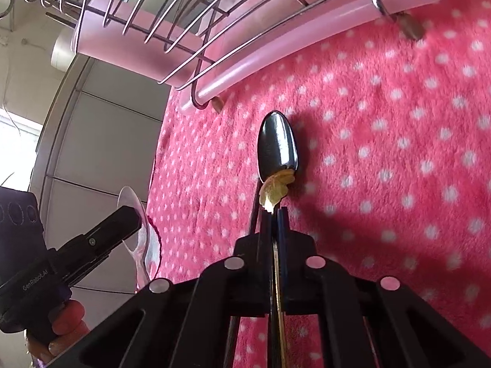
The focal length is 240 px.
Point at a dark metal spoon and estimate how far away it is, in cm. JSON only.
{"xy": [277, 146], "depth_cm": 14.9}
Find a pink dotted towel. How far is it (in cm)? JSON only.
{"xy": [428, 150], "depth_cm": 9.4}
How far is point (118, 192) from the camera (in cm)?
76.0
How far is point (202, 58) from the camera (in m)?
0.179
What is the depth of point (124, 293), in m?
0.685
